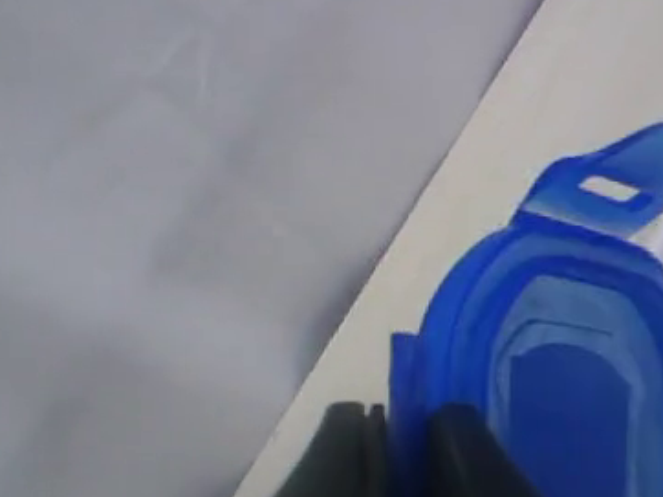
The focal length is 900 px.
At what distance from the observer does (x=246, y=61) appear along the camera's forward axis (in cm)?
54.8

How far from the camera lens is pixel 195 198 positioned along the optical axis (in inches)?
21.39

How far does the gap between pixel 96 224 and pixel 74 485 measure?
0.487ft

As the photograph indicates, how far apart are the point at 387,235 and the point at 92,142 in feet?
0.676

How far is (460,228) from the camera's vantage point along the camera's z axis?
0.574 metres

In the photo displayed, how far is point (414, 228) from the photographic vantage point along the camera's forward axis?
24.00 inches

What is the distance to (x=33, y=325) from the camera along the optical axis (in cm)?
50.6

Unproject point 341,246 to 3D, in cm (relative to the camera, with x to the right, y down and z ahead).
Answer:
(0.7, -0.1, 60.1)

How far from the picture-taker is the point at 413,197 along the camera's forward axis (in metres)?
0.626

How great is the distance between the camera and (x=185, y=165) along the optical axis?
1.766 ft

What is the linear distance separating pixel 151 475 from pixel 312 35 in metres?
0.285

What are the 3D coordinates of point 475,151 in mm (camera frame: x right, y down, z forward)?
(98, -66, 612)

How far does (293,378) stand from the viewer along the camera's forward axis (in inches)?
23.42

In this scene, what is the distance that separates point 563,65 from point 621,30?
0.143ft

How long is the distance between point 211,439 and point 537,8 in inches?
15.17

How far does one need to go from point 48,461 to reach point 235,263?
0.501ft

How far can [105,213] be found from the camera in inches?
20.42

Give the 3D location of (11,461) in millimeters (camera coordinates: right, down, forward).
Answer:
(-172, 115, 508)
